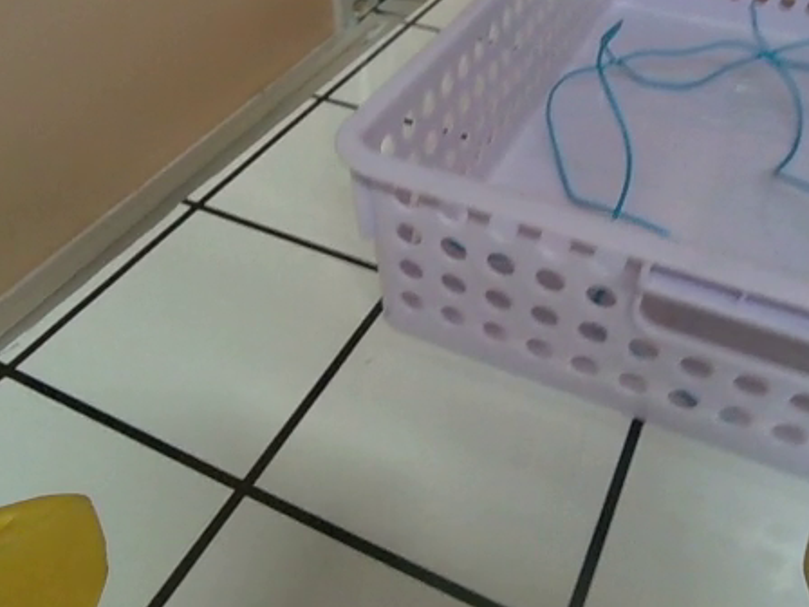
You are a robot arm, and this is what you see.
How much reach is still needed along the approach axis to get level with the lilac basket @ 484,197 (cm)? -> 10.7
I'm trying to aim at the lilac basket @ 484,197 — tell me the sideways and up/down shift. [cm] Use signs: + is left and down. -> [-0.8, -0.7]
